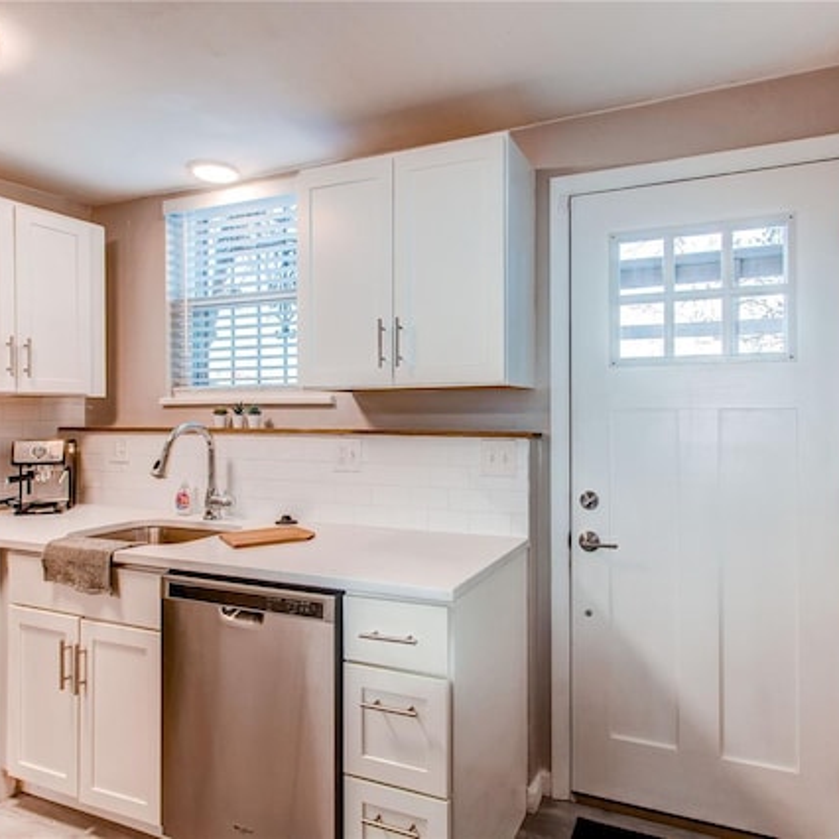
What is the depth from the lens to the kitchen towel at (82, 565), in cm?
192.2
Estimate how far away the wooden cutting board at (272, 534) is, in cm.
203.9
